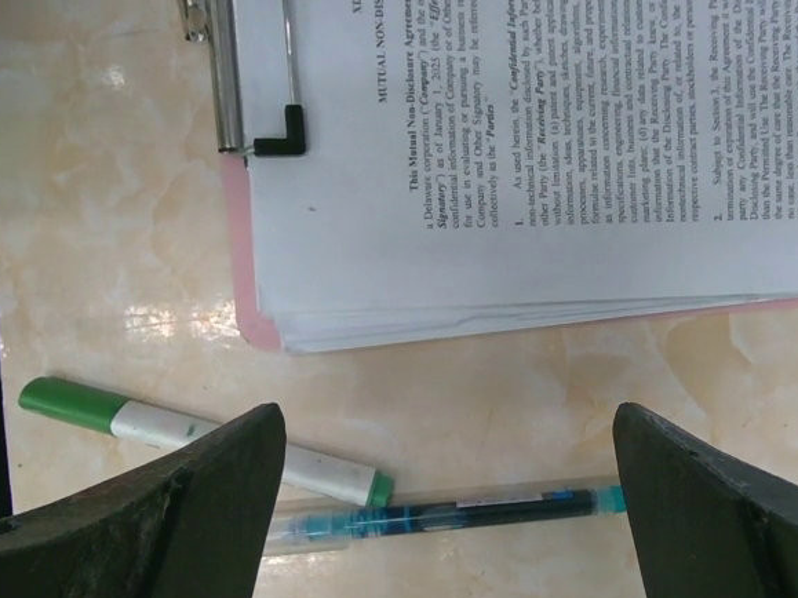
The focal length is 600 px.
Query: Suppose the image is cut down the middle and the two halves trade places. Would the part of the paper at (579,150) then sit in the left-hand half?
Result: yes
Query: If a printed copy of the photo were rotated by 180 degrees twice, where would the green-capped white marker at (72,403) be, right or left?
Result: left
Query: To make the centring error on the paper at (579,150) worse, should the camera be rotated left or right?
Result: left
